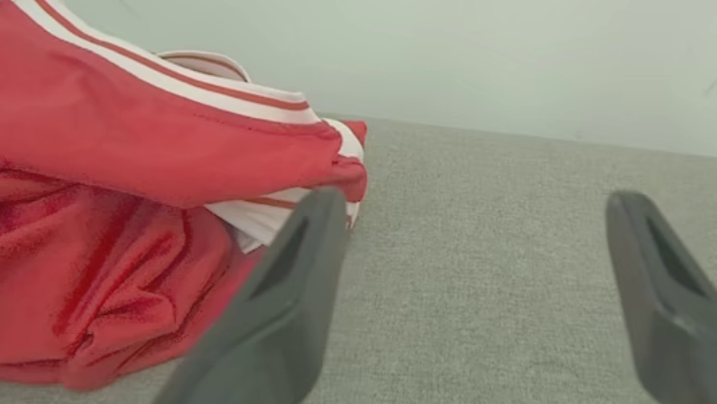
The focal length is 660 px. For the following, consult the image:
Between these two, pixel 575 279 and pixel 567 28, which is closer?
pixel 575 279

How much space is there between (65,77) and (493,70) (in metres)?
0.443

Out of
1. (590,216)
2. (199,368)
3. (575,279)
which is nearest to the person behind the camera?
(199,368)

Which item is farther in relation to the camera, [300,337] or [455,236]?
[455,236]

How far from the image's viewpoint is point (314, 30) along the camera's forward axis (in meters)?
0.649

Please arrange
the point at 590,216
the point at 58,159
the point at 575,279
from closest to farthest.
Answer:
the point at 58,159
the point at 575,279
the point at 590,216

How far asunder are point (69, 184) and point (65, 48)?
0.073 metres

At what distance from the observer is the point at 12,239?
0.241 m

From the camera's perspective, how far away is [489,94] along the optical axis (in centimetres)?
65.2

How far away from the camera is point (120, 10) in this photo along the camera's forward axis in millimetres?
669

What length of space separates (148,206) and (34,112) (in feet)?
0.180

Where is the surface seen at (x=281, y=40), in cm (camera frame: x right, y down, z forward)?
(-7.4, -16.1, 65.9)

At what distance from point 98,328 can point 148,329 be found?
1.7 cm

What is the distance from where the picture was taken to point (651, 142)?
650 mm

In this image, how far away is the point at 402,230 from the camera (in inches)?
13.70

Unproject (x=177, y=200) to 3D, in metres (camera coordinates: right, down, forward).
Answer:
(-0.068, -0.001, 0.260)

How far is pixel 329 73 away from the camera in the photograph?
2.191 feet

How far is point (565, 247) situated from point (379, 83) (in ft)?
1.212

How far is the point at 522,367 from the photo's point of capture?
10.50 inches

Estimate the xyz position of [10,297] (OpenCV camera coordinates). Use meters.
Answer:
(-0.120, 0.033, 0.244)

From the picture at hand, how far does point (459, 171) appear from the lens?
41.2 cm

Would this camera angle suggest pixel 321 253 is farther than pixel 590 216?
No

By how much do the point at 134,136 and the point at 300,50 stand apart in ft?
1.366
